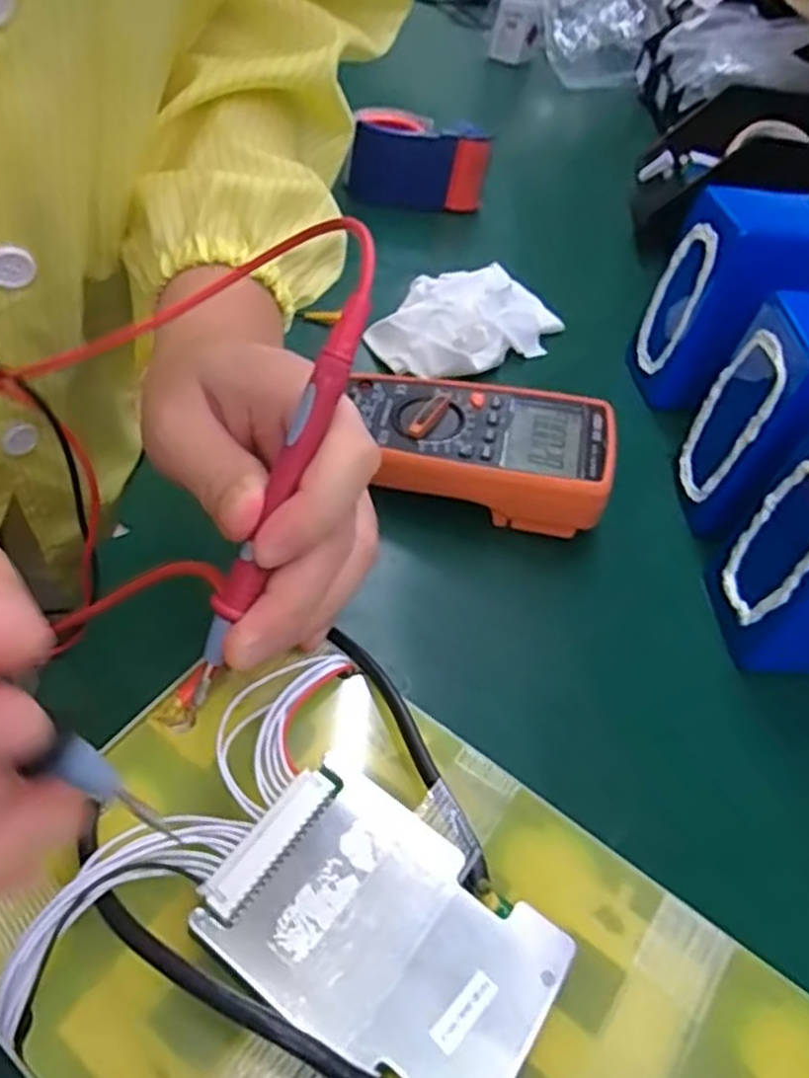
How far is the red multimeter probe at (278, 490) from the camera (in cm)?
22.4
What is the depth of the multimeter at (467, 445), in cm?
50.8
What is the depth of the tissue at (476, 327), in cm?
62.1
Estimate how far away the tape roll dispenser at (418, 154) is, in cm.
80.2
